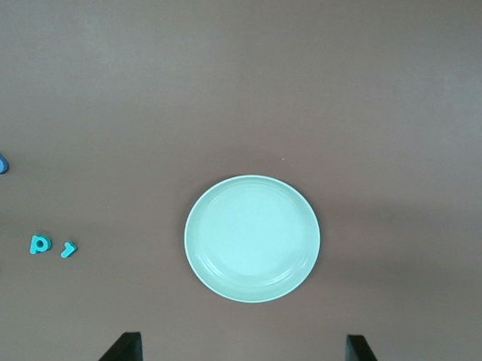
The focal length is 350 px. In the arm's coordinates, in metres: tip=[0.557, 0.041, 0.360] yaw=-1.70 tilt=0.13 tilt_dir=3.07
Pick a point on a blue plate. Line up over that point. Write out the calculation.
Blue plate: pixel (253, 228)
Where the gripper would land: (257, 197)
Error right in the picture ≈ -0.009 m
Error up in the picture ≈ -0.049 m
Picture right, in the arm's axes = (cos(yaw), sin(yaw)) = (cos(-1.70), sin(-1.70)) = (-0.129, -0.992)
Picture up, in the arm's axes = (-sin(yaw), cos(yaw)) = (0.992, -0.129)
Move = error right × picture right + error up × picture up = -0.009 × (-0.129, -0.992) + (-0.049) × (0.992, -0.129) = (-0.047, 0.015) m
Goal = tip + move = (0.557, 0.041) + (-0.047, 0.015) = (0.510, 0.056) m
Length of the move = √((-0.047)² + 0.015²) = 0.049 m
Lined up already (within 0.02 m)? 0.049 ≥ 0.02, so no
